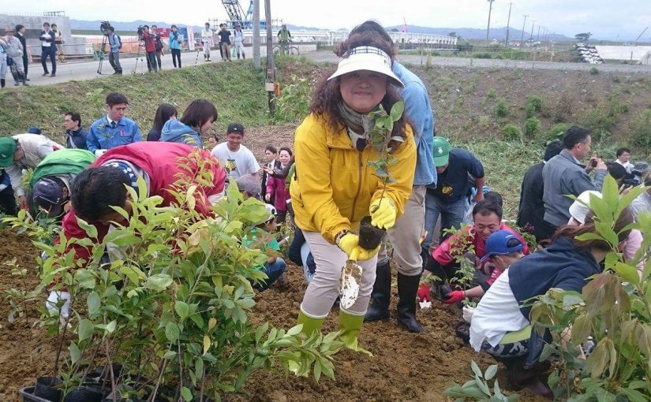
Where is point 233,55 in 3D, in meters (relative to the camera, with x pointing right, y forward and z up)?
(-3.76, 20.44, 5.98)

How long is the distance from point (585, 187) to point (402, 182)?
2.53 m

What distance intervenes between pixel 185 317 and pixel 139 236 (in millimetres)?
346

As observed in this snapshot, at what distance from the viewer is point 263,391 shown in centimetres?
233

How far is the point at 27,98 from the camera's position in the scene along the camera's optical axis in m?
9.23

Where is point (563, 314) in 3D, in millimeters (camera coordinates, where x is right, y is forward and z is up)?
(698, 1458, -334)

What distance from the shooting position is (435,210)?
4449mm

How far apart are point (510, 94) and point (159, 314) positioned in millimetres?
15454

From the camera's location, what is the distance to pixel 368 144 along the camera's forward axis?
2.21m

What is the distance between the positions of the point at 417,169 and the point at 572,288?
1084 mm

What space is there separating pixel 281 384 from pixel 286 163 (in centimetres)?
346

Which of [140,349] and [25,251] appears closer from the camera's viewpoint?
[140,349]

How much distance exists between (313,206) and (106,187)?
86cm

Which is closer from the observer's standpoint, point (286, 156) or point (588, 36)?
point (286, 156)

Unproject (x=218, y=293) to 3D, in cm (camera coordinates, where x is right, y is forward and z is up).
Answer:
(-34, 159, -30)

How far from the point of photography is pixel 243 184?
3598 millimetres

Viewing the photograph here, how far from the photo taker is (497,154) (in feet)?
39.2

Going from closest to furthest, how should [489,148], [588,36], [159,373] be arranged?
1. [159,373]
2. [489,148]
3. [588,36]

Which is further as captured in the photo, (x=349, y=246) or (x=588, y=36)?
(x=588, y=36)

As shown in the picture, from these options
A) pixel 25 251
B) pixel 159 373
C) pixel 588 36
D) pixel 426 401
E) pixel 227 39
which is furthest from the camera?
pixel 588 36

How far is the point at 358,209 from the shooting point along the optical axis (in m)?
2.45

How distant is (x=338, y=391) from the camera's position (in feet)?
8.06

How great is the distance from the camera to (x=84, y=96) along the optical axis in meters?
10.4
